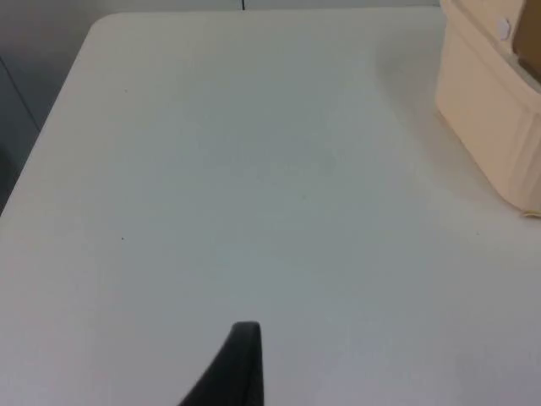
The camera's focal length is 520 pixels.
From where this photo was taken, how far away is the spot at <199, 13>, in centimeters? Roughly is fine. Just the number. 75
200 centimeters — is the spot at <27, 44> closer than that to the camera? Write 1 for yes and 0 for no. 1
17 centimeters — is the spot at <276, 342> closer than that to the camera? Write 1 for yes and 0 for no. 0
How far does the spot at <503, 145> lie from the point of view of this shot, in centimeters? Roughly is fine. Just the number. 47
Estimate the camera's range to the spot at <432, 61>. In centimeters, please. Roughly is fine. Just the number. 65
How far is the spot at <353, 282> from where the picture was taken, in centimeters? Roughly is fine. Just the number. 44
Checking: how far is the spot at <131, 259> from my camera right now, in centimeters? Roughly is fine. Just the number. 47
